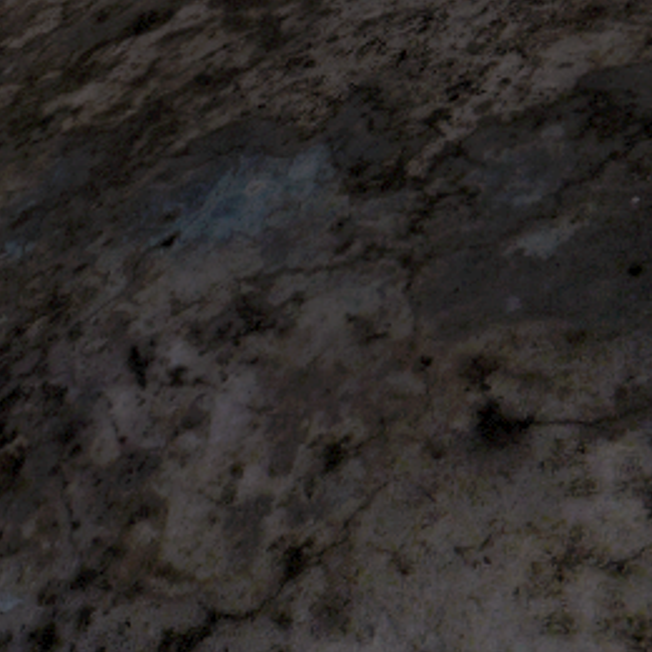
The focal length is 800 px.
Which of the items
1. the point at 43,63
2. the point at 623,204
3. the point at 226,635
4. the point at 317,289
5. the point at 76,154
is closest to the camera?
the point at 226,635

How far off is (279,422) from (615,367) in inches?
33.3

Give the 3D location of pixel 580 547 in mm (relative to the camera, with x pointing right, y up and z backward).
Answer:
(474, -412, -1877)

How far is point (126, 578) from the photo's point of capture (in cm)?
223

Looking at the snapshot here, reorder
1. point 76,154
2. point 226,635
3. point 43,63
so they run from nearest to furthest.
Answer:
point 226,635, point 76,154, point 43,63

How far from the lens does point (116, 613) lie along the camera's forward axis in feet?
7.12

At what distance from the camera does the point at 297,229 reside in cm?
287

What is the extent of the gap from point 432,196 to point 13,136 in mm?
2990

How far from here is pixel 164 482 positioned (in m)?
2.38

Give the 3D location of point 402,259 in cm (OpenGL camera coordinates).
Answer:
(22, 22, -258)

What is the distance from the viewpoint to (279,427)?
235cm

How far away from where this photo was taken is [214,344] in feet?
8.73

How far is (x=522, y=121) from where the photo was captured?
2.77 metres

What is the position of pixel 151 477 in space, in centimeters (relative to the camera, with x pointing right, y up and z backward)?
(-52, -43, -241)

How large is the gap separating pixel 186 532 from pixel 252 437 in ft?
1.01

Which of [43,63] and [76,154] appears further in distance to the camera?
[43,63]

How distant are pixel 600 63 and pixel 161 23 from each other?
2903 millimetres

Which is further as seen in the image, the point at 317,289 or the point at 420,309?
the point at 317,289

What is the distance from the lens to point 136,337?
2.84 metres

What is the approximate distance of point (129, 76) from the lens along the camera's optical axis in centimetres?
441

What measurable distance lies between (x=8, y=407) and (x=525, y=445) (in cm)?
178

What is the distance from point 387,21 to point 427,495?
7.54 ft

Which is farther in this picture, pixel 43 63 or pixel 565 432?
pixel 43 63
